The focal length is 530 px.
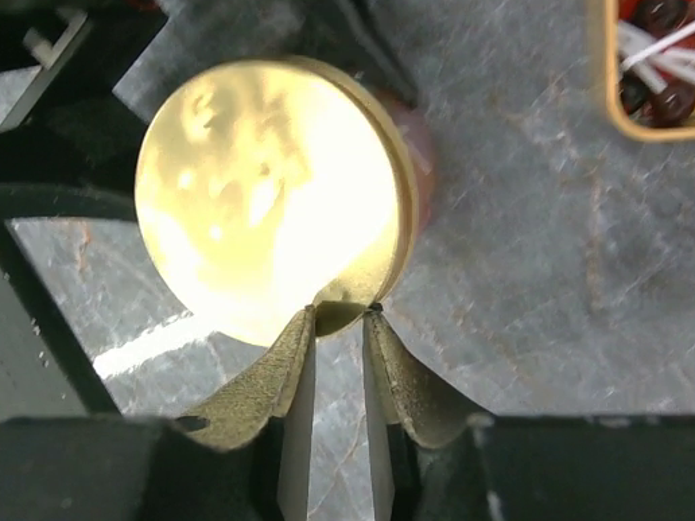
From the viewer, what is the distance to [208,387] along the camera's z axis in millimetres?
260

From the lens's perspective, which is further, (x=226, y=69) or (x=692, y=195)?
(x=692, y=195)

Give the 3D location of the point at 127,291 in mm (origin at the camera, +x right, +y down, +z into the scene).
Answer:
(-107, 15, 256)

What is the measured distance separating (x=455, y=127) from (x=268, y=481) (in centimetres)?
16.0

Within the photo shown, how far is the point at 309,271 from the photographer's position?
14.8cm

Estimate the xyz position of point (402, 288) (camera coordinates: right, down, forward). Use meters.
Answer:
(0.022, 0.011, 0.215)

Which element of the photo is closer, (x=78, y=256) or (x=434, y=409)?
(x=434, y=409)

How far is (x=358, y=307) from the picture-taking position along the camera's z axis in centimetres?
14.6

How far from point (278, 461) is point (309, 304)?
8.9cm

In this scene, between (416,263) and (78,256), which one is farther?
(78,256)

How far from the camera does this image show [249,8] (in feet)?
0.65

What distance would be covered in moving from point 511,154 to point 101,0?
13.7 centimetres

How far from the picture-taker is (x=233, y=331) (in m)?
0.16

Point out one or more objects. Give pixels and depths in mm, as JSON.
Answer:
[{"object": "gold tray", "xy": [688, 131], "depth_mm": 126}]

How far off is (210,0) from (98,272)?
0.14 m

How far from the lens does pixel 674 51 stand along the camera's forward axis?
0.15 m

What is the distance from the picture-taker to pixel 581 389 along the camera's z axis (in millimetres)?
207

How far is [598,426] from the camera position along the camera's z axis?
0.114 feet
